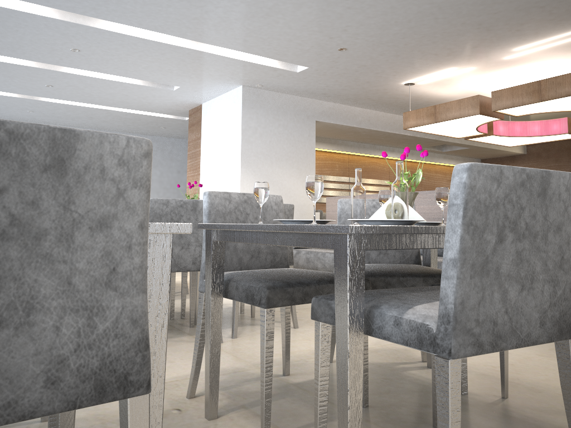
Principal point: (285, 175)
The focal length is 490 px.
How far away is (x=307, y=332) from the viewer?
114 inches

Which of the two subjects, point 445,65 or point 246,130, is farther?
point 246,130

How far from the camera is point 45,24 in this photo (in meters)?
4.69

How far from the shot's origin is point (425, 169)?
1056 cm

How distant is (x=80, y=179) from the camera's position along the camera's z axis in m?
0.67

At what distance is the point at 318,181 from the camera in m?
1.38

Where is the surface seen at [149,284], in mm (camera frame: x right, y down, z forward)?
(-246, 197, 888)

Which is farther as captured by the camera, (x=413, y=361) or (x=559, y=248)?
(x=413, y=361)

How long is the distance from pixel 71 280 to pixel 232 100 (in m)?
6.34

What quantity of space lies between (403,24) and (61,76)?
436 cm

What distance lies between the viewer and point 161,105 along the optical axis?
7.83 meters

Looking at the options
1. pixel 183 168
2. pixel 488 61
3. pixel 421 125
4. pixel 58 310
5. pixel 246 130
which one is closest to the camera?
pixel 58 310

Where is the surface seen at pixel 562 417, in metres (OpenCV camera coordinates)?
(0.93, 0.81, 1.65)

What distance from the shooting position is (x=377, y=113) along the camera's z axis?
8.07m

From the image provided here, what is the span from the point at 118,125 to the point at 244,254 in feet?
27.2

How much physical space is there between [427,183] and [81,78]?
7210 mm

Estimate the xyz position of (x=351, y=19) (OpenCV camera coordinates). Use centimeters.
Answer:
(60, -142, 450)

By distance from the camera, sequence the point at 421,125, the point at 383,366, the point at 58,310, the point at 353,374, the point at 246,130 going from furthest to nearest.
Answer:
the point at 246,130, the point at 421,125, the point at 383,366, the point at 353,374, the point at 58,310

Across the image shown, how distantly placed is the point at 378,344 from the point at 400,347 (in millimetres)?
117

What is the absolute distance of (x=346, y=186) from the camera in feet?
30.3

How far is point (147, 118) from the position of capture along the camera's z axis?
348 inches

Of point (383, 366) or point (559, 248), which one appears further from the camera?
point (383, 366)

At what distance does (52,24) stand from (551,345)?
15.7 feet
